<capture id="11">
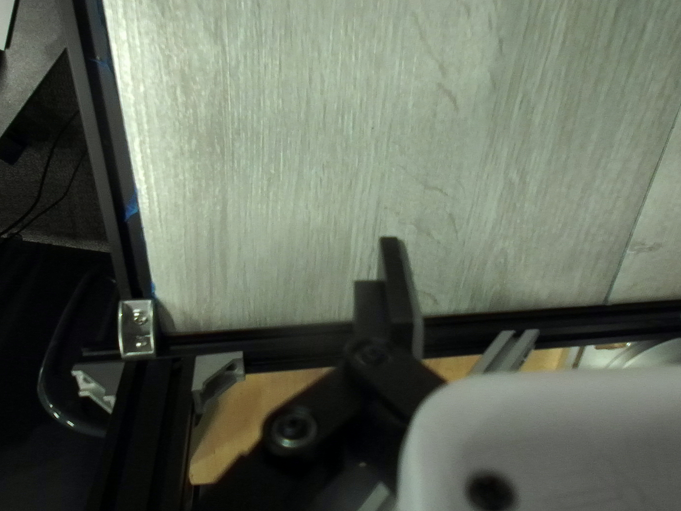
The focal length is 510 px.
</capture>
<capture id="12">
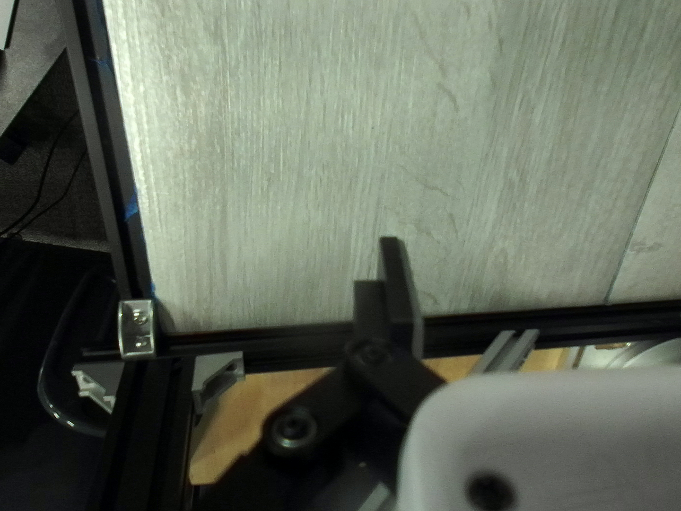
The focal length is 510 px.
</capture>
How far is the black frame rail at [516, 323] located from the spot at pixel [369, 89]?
~0.189 m.
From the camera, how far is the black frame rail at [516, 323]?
~0.346 m.
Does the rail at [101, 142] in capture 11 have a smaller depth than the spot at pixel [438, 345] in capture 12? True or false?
True.
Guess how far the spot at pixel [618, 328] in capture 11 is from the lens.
~0.359 m.
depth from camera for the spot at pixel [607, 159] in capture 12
~0.302 m.
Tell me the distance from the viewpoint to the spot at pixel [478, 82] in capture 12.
~0.266 m.
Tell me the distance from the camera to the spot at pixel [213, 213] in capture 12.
~0.282 m.
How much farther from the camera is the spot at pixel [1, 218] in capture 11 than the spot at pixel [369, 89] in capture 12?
0.912 m.
